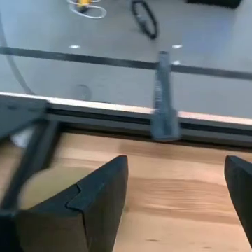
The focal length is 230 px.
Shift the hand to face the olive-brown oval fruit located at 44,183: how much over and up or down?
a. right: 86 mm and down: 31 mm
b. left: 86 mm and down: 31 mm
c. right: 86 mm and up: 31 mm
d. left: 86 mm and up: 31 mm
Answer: b
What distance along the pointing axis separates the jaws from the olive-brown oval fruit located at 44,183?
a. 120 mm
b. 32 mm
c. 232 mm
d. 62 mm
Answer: b
